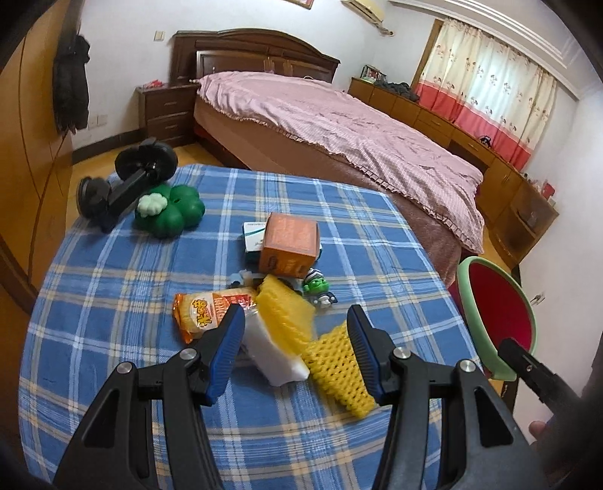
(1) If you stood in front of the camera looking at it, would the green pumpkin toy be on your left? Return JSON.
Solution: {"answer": "no"}
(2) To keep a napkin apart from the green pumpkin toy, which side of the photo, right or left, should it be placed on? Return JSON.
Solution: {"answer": "right"}
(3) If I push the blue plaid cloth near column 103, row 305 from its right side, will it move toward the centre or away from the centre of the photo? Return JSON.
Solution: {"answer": "away from the centre"}
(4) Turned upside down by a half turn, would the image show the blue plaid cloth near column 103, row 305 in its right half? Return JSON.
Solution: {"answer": "yes"}
